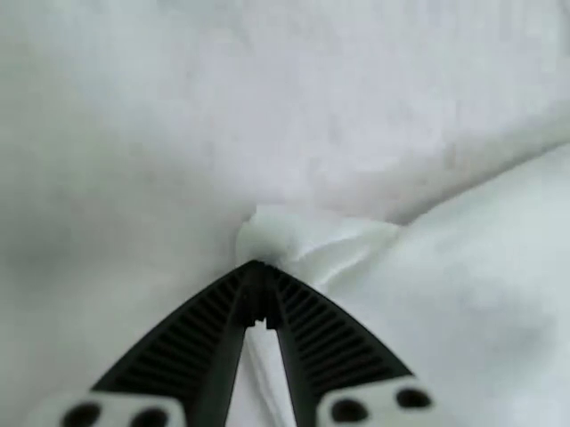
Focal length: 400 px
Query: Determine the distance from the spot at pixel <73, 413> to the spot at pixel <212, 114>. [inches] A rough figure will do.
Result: 3
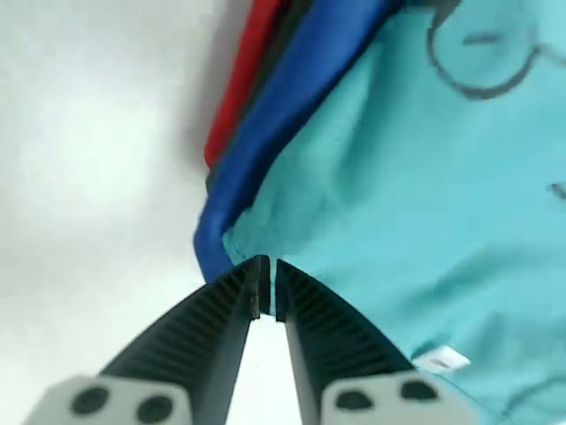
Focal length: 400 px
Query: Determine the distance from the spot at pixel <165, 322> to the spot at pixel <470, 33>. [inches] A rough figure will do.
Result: 5
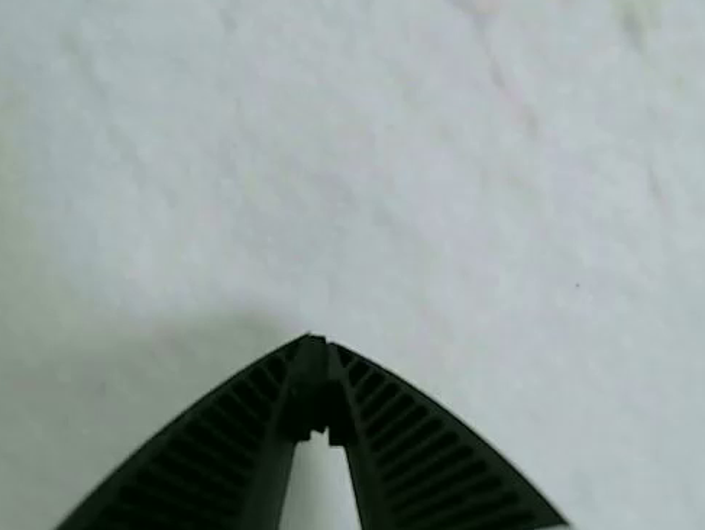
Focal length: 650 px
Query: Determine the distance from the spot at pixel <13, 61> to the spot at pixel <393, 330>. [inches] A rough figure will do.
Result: 4
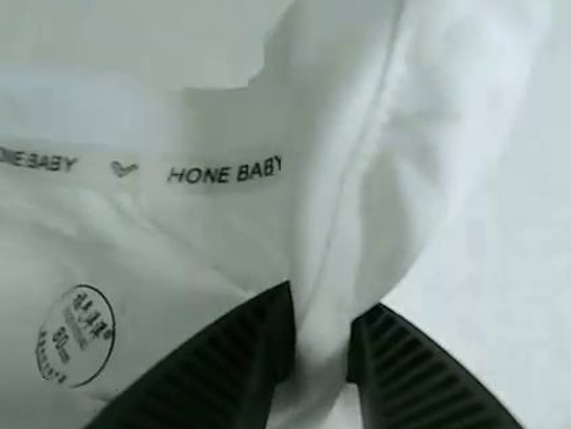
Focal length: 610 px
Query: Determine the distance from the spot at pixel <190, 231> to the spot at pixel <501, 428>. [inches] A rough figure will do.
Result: 4
